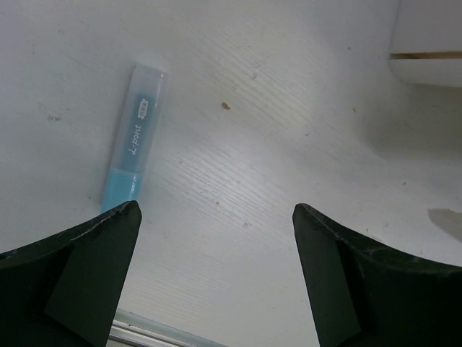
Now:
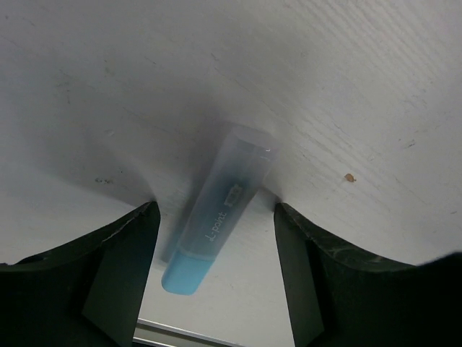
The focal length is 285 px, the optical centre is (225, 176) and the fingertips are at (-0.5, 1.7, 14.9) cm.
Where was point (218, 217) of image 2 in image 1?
[135, 130]
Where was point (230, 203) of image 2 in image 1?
[141, 115]
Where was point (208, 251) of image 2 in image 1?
[133, 166]
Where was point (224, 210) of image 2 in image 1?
[139, 123]
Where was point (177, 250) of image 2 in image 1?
[110, 174]
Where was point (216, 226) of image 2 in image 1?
[135, 139]
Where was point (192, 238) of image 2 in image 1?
[118, 155]
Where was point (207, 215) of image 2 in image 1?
[127, 131]
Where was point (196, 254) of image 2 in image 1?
[124, 171]
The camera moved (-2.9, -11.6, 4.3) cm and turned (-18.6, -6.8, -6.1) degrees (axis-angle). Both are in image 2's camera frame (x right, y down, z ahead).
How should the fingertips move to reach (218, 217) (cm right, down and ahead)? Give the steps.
In image 1: (135, 130)
Lens distortion: small
With the camera's turn undone = (135, 130) rotated by (18.6, 6.8, 6.1) degrees = (174, 20)
Disparity in y = 20 − 217 = -197 px
Pixels from centre = 20 − 176 = -156 px
Depth = (focal length × move down − pixels from centre × move ahead) / disparity = (285 × (-11.6) − (-156) × 4.3) / (-197) = (-3306 − (-670.8)) / (-197) = -2635.2 / (-197) = 13.4 cm
Right of the camera = (x − centre x) × depth / focal length = (218 − 225) × 13.4 / 285 = -0.3 cm
Down from the camera = (y − centre y) × depth / focal length = (217 − 176) × 13.4 / 285 = 1.9 cm
From the fingertips = (right, down, depth) − fingertips = (-0.3, 1.9, 13.4) − (-0.5, 1.7, 14.9) = (0.2, 0.2, -1.5) cm
Is that point where the fingertips would close? maybe
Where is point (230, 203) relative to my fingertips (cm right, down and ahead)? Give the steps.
In image 1: (141, 115)
Lens distortion: small
With the camera's turn undone = (141, 115) rotated by (18.6, 6.8, 6.1) degrees = (181, 2)
Disparity in y = 2 − 203 = -201 px
Pixels from centre = 2 − 176 = -174 px
Depth = (focal length × move down − pixels from centre × move ahead) / disparity = (285 × (-11.6) − (-174) × 4.3) / (-201) = (-3306 − (-748.2)) / (-201) = -2557.8 / (-201) = 12.7 cm
Right of the camera = (x − centre x) × depth / focal length = (230 − 225) × 12.7 / 285 = 0.2 cm
Down from the camera = (y − centre y) × depth / focal length = (203 − 176) × 12.7 / 285 = 1.2 cm
From the fingertips = (right, down, depth) − fingertips = (0.2, 1.2, 12.7) − (-0.5, 1.7, 14.9) = (0.7, -0.5, -2.2) cm
Is that point where the fingertips would close? no
